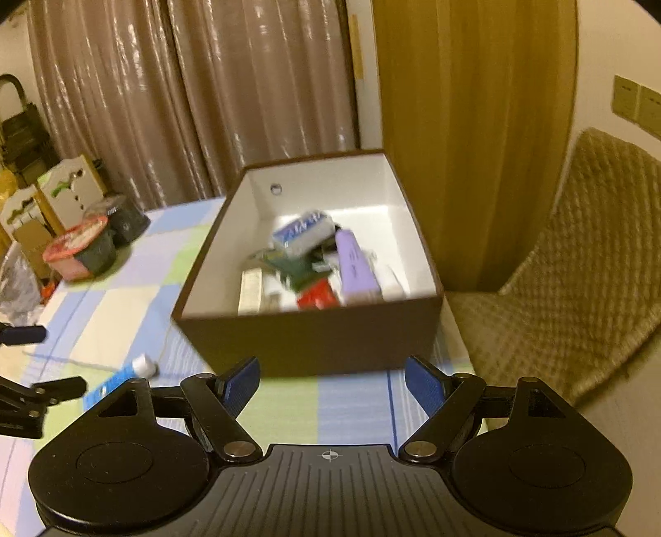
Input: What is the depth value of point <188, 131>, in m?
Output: 1.294
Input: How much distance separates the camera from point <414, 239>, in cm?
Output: 33.6
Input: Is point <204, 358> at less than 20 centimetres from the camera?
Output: Nope
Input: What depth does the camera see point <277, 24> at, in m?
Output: 0.975
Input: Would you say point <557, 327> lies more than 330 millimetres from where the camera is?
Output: Yep
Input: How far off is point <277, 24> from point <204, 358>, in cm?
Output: 139.8
